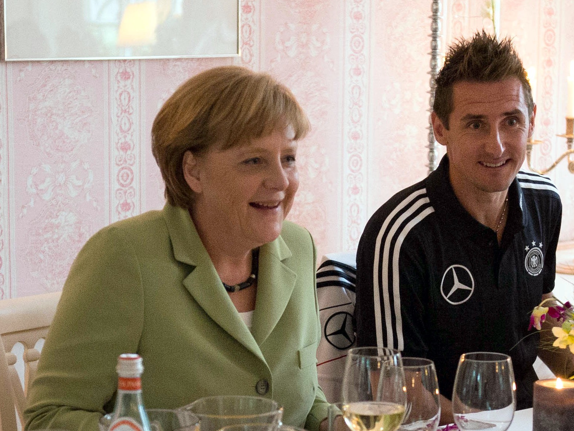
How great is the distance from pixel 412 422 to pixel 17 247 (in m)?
1.98

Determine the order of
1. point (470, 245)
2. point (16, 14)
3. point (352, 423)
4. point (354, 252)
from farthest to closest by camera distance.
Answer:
point (354, 252) > point (16, 14) > point (470, 245) > point (352, 423)

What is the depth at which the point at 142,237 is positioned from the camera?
251 cm

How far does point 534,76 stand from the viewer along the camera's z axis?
493 cm

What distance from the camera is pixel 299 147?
431cm

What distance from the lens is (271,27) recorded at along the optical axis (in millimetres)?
4206

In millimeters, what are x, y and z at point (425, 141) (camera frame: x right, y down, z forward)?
(478, -252, 4656)

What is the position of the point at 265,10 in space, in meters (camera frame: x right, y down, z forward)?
(-0.06, -0.62, 4.18)

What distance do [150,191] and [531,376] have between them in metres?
1.41

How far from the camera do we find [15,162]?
372 cm

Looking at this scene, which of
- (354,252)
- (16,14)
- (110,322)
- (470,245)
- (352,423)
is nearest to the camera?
(352,423)

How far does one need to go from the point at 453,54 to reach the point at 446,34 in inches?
59.5

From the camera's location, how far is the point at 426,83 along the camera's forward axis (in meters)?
4.65

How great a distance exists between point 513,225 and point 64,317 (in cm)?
117

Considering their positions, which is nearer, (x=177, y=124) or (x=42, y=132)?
(x=177, y=124)

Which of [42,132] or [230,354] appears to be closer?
[230,354]

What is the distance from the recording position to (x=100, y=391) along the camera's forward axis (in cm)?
240

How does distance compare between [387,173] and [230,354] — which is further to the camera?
[387,173]

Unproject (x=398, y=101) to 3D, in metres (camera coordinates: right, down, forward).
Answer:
(0.38, -0.38, 4.58)

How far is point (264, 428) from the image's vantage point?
5.79ft

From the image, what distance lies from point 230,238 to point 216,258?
0.06 meters

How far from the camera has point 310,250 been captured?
9.19 feet

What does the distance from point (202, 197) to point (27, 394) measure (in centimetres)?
50
